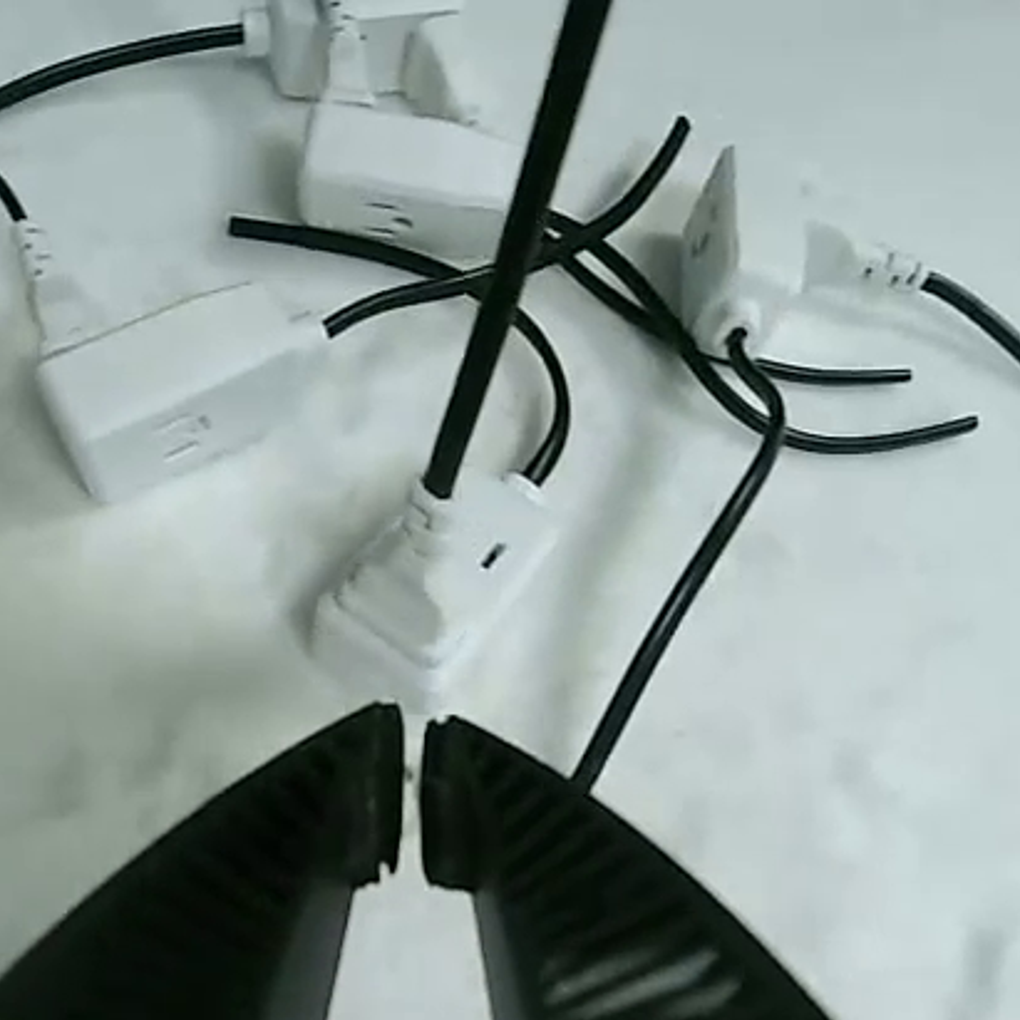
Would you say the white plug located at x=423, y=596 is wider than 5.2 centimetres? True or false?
False
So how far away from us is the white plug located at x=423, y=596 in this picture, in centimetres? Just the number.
20.5
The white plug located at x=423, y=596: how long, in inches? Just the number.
2.2
